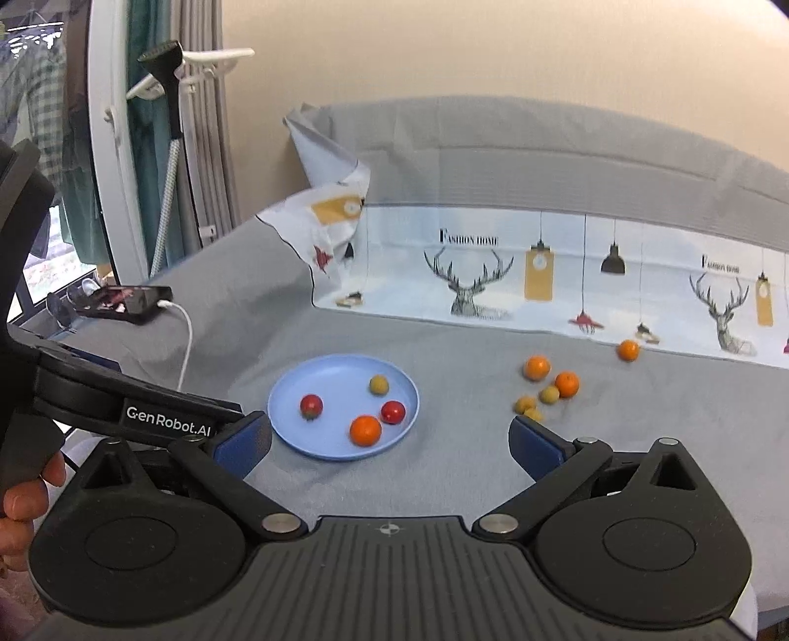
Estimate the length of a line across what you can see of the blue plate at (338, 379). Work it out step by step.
Real size ≈ 19.4 cm
Opposite edges: (267, 407), (418, 407)
Size in pixels = 418 − 267 = 151 px
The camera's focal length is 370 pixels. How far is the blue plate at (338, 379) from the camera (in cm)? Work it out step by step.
Distance = focal length × real size ÷ size in pixels = 370 × 19.4 ÷ 151 = 47.5 cm
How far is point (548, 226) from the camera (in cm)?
68.8
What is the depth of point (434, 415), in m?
0.47
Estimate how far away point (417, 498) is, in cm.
35.8
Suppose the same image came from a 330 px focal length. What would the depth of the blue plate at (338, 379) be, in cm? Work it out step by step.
Distance = focal length × real size ÷ size in pixels = 330 × 19.4 ÷ 151 = 42.4 cm
